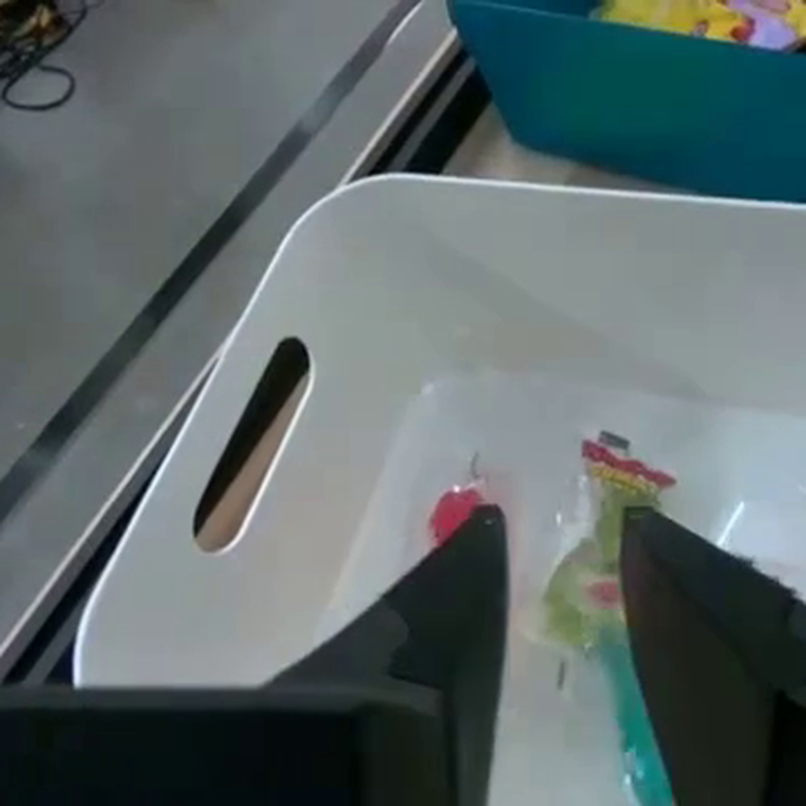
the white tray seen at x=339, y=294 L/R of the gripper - Left
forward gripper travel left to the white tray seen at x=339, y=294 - 9cm
